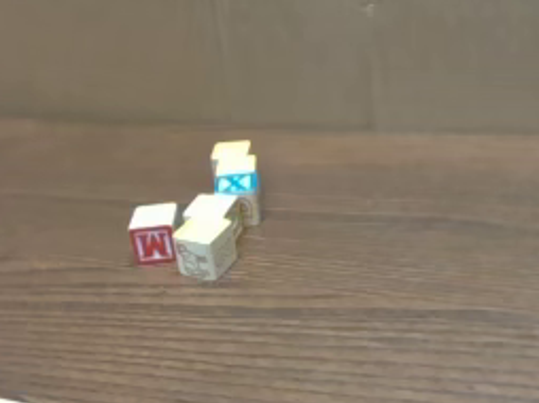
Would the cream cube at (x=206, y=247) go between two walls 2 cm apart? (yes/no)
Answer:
no
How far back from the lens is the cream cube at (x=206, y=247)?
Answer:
442 mm
